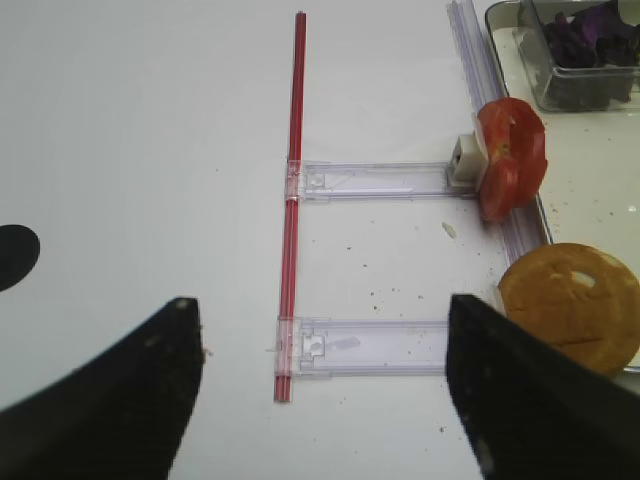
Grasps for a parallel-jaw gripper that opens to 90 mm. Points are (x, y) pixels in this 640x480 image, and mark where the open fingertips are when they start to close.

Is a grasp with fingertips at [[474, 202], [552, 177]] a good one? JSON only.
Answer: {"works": true}

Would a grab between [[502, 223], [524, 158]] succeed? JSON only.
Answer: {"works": false, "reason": "finger_hits_object"}

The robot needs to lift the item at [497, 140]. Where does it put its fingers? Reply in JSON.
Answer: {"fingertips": [[438, 149], [550, 167]]}

